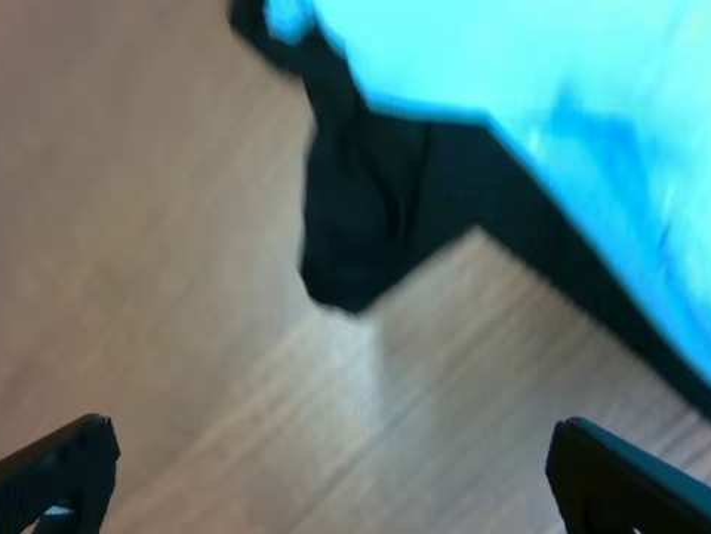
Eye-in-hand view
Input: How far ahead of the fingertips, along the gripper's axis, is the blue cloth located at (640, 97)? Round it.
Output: 17 cm
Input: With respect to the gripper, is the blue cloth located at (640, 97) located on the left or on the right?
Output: right
